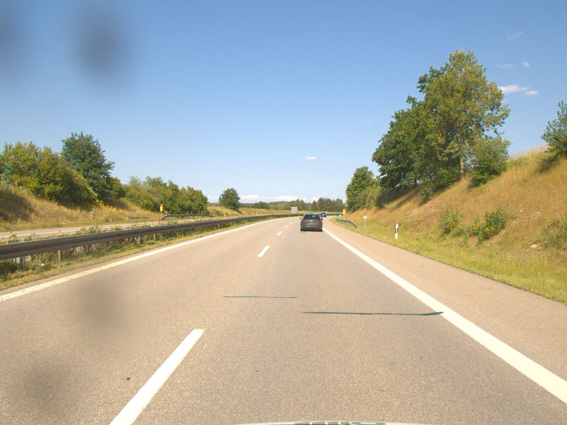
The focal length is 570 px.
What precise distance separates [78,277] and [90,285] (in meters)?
1.40

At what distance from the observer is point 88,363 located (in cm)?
563

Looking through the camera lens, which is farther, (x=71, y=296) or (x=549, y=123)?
(x=549, y=123)

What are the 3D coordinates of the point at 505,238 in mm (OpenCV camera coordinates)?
(9849, 1119, 24959)

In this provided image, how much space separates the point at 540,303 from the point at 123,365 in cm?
737

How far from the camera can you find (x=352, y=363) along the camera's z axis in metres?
5.69

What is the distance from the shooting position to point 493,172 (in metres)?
41.9

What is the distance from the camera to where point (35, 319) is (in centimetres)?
778

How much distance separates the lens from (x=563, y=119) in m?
31.4

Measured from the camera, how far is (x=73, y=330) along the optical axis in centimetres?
718

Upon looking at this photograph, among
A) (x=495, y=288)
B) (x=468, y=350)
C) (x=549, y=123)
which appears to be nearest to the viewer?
(x=468, y=350)

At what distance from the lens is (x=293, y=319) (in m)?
8.19

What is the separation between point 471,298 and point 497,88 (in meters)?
45.0

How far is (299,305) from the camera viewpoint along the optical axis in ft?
30.5

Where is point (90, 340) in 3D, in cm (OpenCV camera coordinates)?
(-218, 138, 660)

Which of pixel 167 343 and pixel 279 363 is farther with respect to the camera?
pixel 167 343

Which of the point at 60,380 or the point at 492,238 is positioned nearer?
the point at 60,380

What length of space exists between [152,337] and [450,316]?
14.2 ft

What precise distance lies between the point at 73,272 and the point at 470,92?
44.0m

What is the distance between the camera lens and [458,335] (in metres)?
7.12

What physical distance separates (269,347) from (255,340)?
35cm

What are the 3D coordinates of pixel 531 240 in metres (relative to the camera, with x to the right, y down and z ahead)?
(9.92, 1.08, 22.51)

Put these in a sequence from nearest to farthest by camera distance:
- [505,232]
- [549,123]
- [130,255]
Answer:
[130,255]
[505,232]
[549,123]
